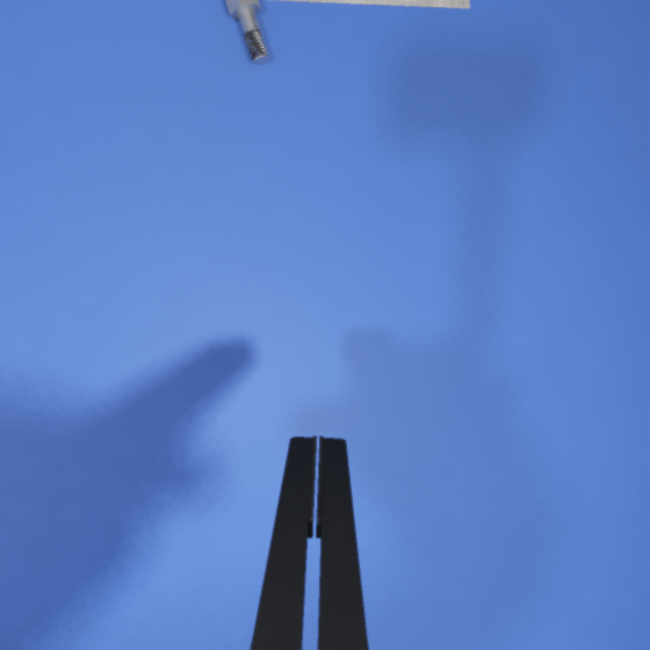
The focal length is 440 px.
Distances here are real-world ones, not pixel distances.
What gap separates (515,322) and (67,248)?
9.38 inches

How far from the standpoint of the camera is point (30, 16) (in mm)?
173

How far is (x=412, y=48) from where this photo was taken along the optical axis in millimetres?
229

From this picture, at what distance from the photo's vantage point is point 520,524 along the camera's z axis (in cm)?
27.9

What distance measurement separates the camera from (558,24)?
0.853ft

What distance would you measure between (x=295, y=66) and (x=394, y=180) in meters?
0.072

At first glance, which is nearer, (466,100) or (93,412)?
(93,412)

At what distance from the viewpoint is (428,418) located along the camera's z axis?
25.0 cm

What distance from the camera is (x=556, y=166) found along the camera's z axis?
267 millimetres

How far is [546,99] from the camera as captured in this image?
261mm

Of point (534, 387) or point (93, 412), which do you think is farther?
point (534, 387)

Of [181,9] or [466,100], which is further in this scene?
[466,100]

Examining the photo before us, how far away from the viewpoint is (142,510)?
0.201m

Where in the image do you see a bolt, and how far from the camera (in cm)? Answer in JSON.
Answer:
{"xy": [250, 27], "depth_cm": 19.2}

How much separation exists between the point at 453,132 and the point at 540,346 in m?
0.138

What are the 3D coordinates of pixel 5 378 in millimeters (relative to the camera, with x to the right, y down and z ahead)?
(-130, 22, 180)

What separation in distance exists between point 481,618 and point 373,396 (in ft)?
0.539

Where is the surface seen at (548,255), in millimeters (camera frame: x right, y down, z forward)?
(137, -42, 270)
